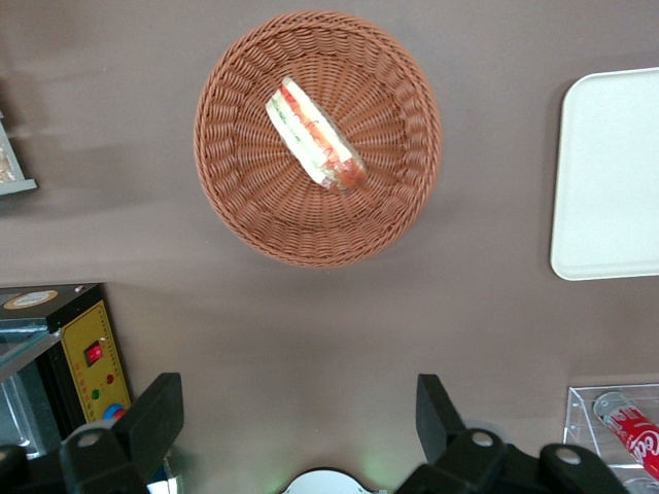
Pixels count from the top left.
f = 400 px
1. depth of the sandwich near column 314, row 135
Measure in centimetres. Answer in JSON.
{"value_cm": 42.1}
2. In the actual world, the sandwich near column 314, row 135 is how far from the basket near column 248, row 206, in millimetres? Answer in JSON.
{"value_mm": 156}
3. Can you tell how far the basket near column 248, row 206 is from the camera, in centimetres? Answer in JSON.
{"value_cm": 53.0}
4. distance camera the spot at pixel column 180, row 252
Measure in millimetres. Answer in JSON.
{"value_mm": 576}
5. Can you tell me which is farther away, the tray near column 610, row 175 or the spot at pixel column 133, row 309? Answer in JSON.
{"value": "spot at pixel column 133, row 309"}
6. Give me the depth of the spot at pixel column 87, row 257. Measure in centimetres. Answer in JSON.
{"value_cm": 58.5}
